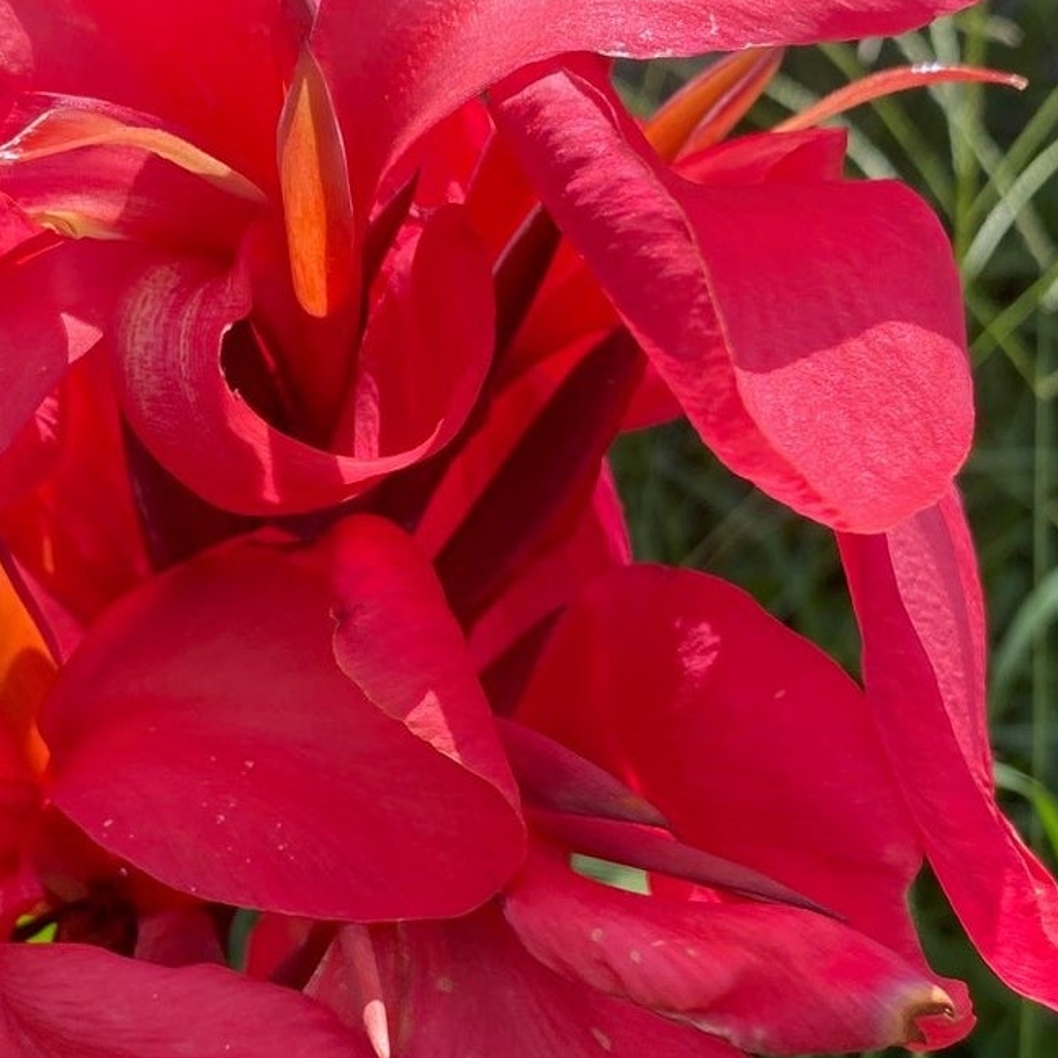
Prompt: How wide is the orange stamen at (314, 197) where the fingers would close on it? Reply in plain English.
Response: I'd estimate 0.7 cm.

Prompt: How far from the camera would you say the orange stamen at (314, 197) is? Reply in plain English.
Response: It's 33.2 cm away.

